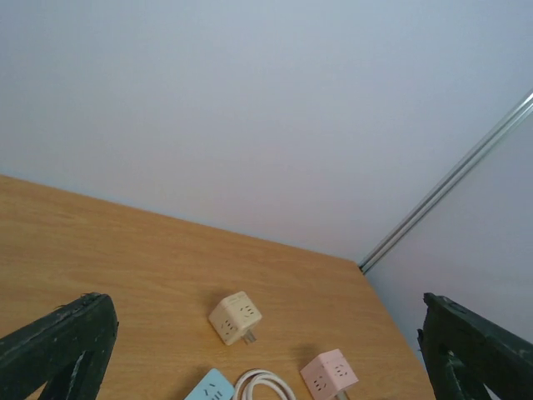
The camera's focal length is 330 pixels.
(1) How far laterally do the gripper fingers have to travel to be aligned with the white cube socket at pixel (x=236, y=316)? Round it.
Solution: 5 cm left.
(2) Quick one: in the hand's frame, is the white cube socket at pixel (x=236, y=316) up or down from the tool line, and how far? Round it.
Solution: 31 cm down.
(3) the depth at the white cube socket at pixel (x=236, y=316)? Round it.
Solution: About 50 cm.
